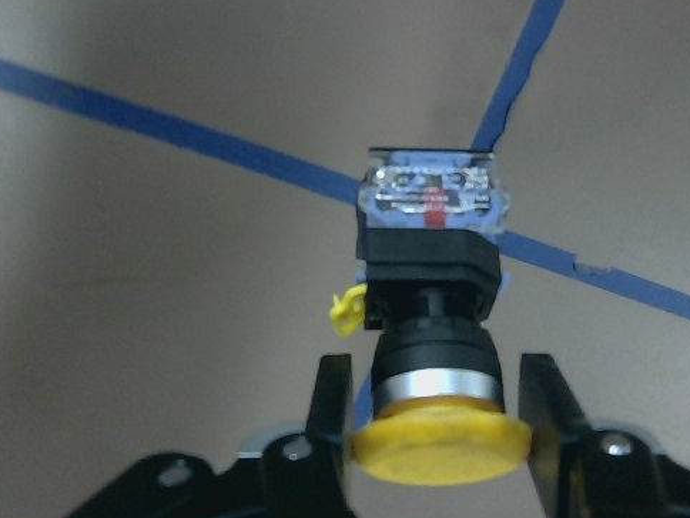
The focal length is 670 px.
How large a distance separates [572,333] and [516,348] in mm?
24

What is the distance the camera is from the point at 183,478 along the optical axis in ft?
0.351

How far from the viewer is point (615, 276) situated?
0.262 metres

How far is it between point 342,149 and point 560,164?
0.082m

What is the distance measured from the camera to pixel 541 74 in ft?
0.758

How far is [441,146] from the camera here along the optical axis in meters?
0.238

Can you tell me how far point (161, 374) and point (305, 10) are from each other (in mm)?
145

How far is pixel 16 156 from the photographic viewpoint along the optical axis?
22.9cm

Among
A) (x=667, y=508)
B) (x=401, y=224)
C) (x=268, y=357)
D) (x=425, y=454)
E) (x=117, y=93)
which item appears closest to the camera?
(x=667, y=508)

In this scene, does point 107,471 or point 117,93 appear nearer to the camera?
point 117,93

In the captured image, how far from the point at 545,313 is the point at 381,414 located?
14.4 cm

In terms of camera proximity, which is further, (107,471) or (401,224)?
(107,471)

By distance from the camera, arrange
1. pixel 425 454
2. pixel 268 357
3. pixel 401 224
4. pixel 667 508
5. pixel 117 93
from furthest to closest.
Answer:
1. pixel 268 357
2. pixel 117 93
3. pixel 401 224
4. pixel 425 454
5. pixel 667 508

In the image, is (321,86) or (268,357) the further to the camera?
(268,357)

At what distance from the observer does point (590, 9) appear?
0.224 metres

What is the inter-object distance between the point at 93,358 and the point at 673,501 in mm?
213

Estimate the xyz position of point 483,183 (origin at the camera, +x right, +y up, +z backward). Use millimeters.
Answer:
(35, 19, -165)

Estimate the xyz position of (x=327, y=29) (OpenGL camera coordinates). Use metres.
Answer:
(-0.006, 0.077, -0.221)

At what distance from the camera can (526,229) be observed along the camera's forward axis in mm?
252

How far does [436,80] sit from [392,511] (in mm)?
186

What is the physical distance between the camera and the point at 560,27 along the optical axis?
226 millimetres

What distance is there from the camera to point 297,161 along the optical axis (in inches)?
9.29

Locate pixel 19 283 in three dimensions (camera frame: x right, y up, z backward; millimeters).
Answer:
(-115, -8, -245)
